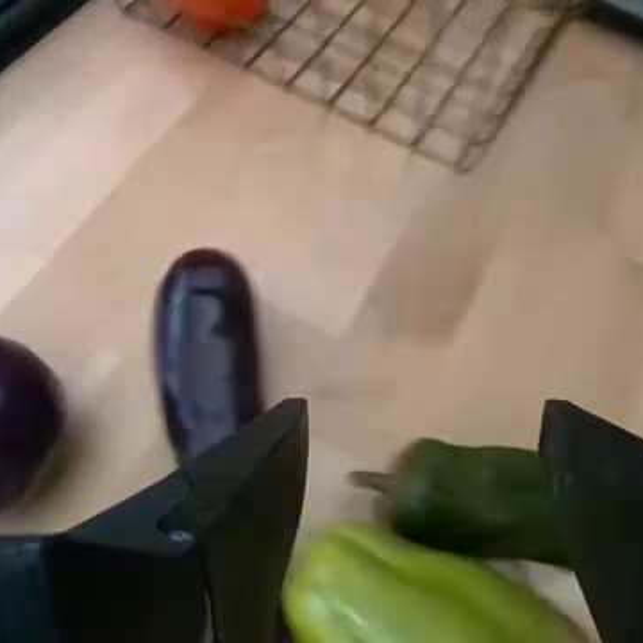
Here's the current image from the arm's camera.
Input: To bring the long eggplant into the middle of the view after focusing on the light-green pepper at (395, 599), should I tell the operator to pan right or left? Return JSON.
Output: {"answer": "left"}
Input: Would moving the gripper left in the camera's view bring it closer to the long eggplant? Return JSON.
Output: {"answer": "yes"}
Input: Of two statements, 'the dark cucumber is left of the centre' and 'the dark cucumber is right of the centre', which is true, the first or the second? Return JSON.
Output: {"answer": "the second"}
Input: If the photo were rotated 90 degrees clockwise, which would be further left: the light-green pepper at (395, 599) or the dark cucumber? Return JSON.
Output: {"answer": "the light-green pepper"}
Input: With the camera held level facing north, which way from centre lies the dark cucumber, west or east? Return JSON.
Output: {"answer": "east"}
